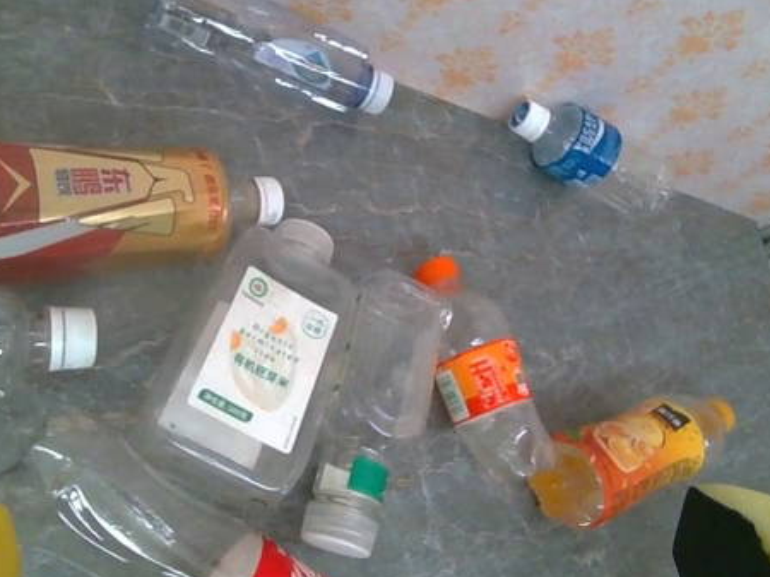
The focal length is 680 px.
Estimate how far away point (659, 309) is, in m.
0.63
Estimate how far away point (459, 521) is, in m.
0.44
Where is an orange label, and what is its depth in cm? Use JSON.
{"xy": [481, 382], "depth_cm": 42.9}
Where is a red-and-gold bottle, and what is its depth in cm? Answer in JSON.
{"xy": [79, 208], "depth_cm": 32.5}
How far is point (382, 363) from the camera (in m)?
0.39
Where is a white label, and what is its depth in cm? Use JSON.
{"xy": [245, 363], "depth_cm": 35.2}
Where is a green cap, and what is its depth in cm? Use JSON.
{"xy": [367, 478], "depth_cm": 36.6}
